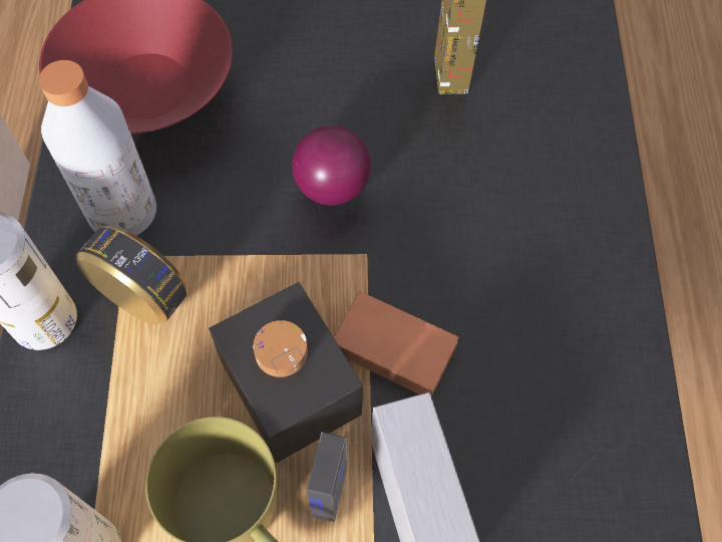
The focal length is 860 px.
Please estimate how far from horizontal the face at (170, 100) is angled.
0°.
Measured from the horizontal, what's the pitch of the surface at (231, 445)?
84°.
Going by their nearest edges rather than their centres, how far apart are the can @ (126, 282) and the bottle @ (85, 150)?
0.8 in.
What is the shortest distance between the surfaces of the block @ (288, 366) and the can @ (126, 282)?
1.7 in.
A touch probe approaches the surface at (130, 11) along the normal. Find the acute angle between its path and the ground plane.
46°.
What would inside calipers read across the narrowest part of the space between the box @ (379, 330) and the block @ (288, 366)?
0.2 in.
